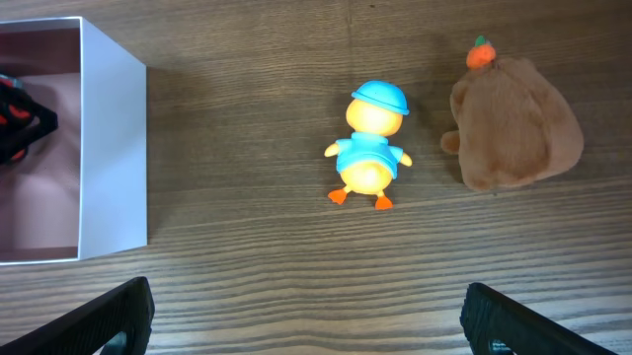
- In the camera image, which side of the gripper is the brown plush at column 516, row 142 on: left or right?
= right
- Which horizontal direction, as seen in the wrist camera image, should the blue cap at column 378, row 93 be moved so it's aligned with the gripper?
= left
- i'm wondering: would 50 cm forward take the fingertips past the blue cap at column 378, row 93? (yes/no)
= yes
